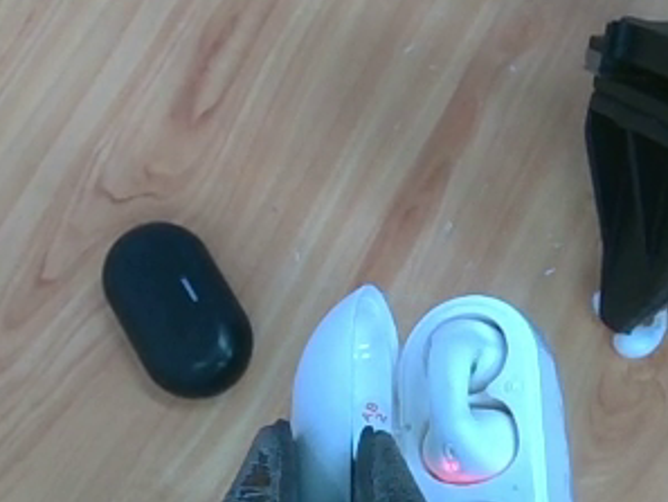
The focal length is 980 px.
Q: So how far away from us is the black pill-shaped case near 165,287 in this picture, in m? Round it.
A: Approximately 0.33 m
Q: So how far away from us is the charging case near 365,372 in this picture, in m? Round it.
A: Approximately 0.15 m
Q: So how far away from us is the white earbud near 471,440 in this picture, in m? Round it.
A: Approximately 0.15 m
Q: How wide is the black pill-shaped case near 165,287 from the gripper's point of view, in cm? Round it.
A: Approximately 4 cm
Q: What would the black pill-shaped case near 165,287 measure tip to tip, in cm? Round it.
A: Approximately 6 cm
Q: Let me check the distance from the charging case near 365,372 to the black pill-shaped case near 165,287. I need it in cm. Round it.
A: Approximately 20 cm
